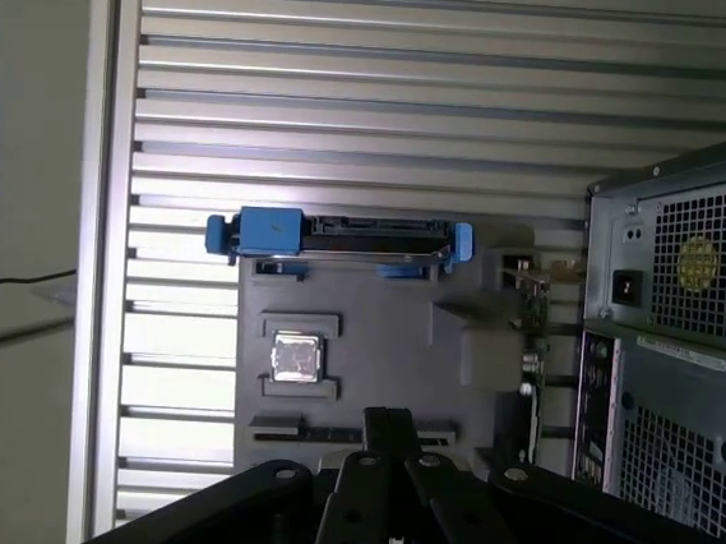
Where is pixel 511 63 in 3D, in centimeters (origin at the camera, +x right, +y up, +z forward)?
(11.0, 15.5, 37.5)

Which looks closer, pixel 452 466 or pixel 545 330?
pixel 452 466

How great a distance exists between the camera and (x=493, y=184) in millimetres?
377

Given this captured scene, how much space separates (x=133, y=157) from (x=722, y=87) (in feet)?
1.456

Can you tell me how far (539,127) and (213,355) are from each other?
0.973 feet

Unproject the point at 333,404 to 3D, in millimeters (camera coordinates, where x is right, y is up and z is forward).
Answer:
(-22, -96, 368)

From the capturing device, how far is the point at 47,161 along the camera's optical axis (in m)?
1.175

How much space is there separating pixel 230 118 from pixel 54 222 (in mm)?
1030

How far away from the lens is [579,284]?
0.381m

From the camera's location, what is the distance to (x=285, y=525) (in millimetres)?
102

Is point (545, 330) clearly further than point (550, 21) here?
No

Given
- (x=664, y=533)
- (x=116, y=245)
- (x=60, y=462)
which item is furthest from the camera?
(x=60, y=462)

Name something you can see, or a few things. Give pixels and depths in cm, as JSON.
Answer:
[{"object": "ram", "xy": [294, 433], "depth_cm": 34.9}]

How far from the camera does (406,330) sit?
0.370m

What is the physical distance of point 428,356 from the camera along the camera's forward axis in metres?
0.371

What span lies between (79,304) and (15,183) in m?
1.045

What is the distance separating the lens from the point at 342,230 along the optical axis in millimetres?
222

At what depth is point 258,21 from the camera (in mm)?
369
